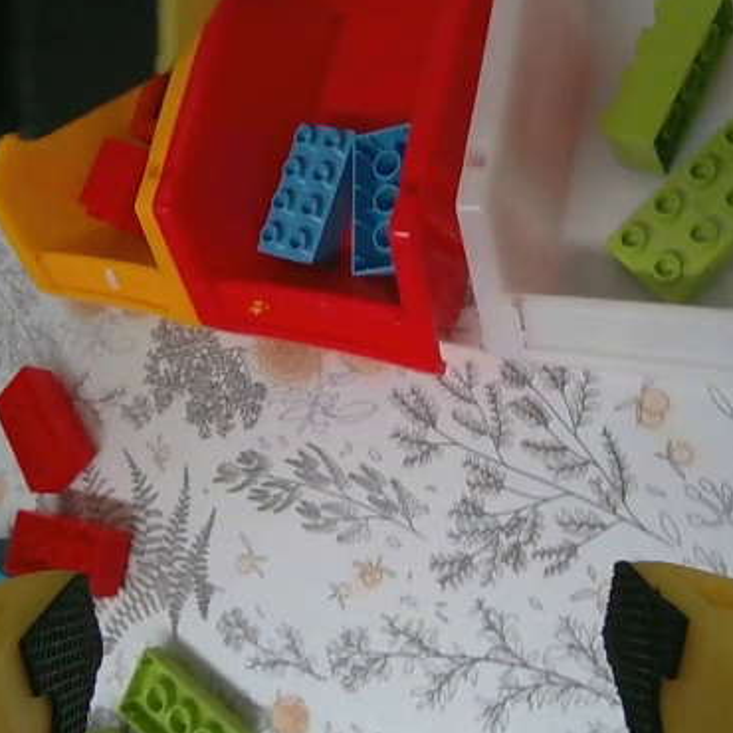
From the camera's view, relative to the white bin at 694,327, the red bin at 357,12 is on the left.
Vertical direction in the photo, the white bin at 694,327 to the red bin at 357,12: up.
the depth move for the red bin at 357,12 to reach the white bin at 694,327, relative to the camera, is closer
